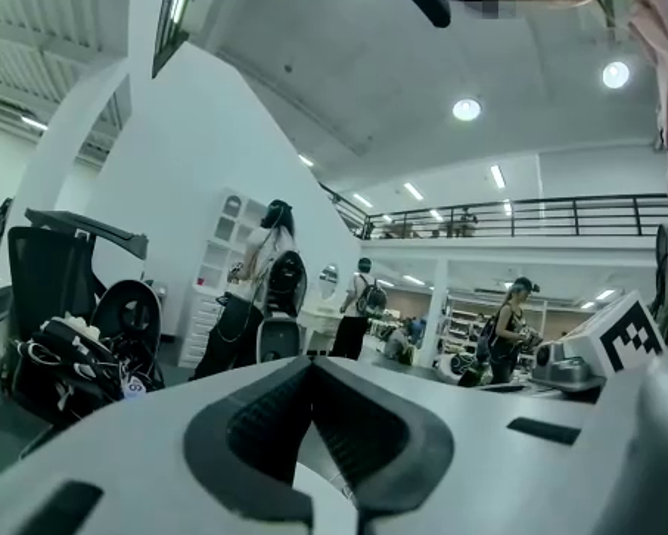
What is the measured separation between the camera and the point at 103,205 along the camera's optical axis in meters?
1.433

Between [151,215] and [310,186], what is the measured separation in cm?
213.1

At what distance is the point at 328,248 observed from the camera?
11.237 ft

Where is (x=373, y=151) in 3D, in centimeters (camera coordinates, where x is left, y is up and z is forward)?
(-125.0, 344.6, 610.0)

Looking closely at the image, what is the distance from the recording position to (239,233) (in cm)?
229.0

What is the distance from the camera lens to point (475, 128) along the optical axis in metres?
4.415

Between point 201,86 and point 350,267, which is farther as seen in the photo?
point 350,267

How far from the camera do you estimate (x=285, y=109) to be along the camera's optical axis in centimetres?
514.4

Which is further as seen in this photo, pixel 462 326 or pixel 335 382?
pixel 462 326

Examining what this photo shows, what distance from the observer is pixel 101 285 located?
0.717 m

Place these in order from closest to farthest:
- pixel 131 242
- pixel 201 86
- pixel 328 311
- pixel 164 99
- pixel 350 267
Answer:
pixel 131 242 → pixel 164 99 → pixel 201 86 → pixel 328 311 → pixel 350 267

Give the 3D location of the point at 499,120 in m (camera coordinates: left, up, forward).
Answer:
(-3.933, 3.276, 3.944)

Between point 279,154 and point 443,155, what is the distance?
500.7cm

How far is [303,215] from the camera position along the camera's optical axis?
302.7 centimetres

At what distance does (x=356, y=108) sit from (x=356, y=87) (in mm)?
595

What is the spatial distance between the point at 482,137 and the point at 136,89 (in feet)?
22.208

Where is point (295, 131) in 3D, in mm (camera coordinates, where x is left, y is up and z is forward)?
(1077, 4054, 5844)

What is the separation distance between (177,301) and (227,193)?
1.291 metres

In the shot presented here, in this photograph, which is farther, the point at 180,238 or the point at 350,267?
the point at 350,267

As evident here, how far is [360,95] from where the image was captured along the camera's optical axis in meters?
4.458

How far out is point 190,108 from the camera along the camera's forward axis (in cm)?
187.5

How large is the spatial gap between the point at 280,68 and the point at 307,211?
13.458ft

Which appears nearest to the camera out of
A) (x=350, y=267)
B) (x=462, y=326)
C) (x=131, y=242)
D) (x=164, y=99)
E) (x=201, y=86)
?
(x=131, y=242)
